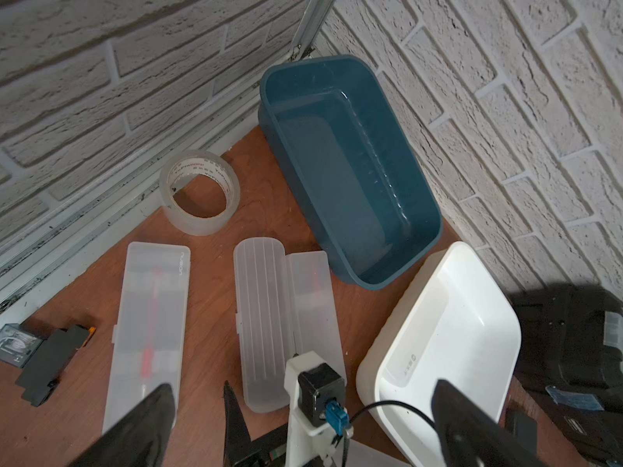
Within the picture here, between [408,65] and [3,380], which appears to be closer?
[3,380]

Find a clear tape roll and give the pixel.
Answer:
[201,195]

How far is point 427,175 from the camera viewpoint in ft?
2.027

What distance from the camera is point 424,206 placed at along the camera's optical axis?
1.697 ft

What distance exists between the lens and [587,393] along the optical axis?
48.8 centimetres

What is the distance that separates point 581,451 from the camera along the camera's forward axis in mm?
636

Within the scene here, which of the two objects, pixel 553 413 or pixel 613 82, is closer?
pixel 613 82

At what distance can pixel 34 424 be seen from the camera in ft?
0.827

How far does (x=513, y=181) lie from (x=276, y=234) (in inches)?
18.83

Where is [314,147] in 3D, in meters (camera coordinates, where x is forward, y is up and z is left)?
(0.485, 0.147, -0.005)

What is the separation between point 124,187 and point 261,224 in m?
0.193

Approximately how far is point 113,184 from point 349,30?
48.5 cm

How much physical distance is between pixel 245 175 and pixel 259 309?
0.195 metres

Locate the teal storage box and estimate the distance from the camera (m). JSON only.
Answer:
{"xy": [342, 169], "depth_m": 0.505}

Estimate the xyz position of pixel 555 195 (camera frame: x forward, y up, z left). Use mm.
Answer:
(503, 67, -456)

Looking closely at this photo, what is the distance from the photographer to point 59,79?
0.212 meters

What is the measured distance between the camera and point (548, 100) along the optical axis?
0.422 meters

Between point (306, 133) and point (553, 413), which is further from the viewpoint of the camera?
point (553, 413)

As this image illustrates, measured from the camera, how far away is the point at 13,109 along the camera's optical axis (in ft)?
0.653
